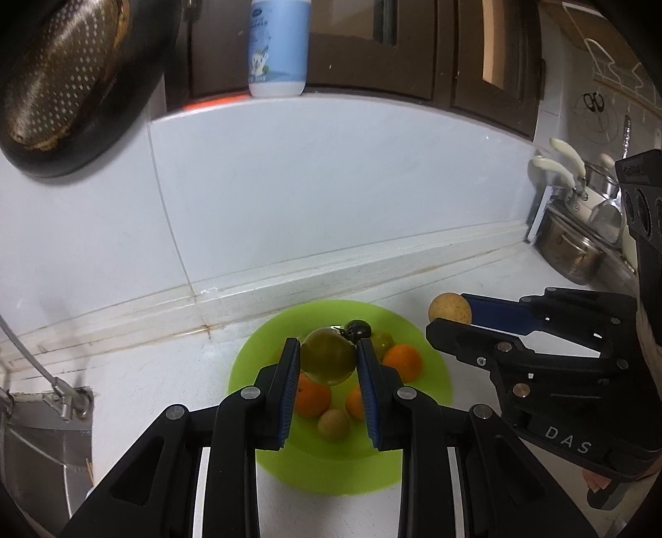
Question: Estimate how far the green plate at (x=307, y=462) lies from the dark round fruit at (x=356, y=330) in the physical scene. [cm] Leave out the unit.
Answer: 14.6

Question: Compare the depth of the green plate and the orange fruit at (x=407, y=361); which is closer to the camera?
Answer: green plate

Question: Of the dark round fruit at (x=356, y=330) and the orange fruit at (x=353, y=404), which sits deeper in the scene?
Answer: dark round fruit

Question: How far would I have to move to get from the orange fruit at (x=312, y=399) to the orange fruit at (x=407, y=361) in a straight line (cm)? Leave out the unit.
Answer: 9.6

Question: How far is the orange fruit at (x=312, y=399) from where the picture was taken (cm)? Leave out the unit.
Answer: 20.1

